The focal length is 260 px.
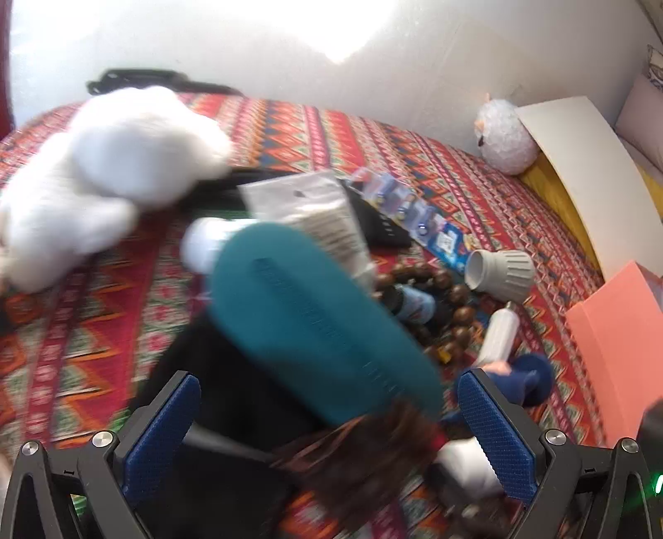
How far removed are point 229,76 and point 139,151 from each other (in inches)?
16.51

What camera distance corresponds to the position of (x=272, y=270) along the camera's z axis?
0.380 feet

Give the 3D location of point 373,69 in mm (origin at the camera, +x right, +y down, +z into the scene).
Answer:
(96, -435, 423)

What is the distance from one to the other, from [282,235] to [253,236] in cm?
1.4

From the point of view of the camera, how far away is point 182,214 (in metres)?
0.205

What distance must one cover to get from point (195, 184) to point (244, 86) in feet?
1.295

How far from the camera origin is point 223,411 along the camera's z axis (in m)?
0.128

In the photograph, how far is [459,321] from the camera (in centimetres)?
20.2

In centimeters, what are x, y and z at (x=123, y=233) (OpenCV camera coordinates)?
(-14.1, -3.0, 14.1)

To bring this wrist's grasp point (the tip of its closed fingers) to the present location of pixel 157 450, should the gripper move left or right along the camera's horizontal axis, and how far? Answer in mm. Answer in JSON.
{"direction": "left", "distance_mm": 53}

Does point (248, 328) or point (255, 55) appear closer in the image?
point (248, 328)

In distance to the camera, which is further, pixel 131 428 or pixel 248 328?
pixel 248 328

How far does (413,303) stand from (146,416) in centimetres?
17.3

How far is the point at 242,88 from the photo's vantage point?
0.418 metres

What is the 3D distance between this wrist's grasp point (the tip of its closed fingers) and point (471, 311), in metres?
0.144

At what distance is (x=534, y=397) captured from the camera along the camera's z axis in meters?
0.149

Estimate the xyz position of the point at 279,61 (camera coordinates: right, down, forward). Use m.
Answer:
(-0.095, -0.426, 0.388)

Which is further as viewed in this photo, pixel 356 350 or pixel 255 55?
pixel 255 55

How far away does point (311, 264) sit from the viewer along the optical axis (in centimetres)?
12.0

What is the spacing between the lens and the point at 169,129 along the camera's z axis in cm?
13.5

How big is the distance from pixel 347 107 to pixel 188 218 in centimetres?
45.6

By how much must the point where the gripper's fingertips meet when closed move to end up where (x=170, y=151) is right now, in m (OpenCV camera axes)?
(-0.108, -0.121, 0.014)

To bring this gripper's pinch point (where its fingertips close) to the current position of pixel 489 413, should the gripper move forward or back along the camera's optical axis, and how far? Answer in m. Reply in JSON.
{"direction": "back", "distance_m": 0.062}

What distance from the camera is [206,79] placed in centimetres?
38.2

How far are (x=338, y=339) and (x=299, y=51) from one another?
54.1 cm

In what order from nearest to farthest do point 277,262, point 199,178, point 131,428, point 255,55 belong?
point 131,428
point 277,262
point 199,178
point 255,55

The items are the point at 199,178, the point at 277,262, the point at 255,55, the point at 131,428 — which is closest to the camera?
the point at 131,428
